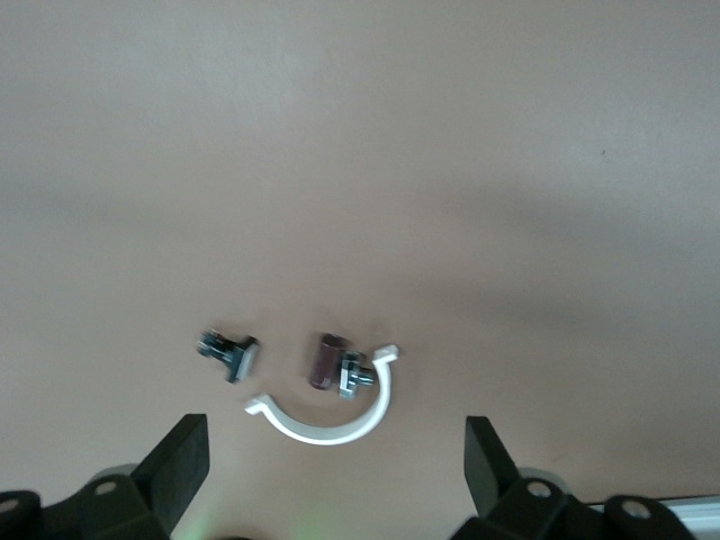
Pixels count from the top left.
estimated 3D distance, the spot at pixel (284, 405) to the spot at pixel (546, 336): 0.333 meters
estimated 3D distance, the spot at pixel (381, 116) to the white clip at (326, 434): 0.387 meters
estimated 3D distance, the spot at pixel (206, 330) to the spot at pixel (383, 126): 0.314 meters
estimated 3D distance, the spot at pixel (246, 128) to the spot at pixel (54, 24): 0.209 meters
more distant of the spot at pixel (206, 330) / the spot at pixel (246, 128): the spot at pixel (206, 330)
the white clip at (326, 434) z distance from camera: 0.554 meters
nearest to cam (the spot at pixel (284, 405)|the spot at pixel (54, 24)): the spot at pixel (54, 24)
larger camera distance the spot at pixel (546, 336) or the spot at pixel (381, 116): the spot at pixel (546, 336)
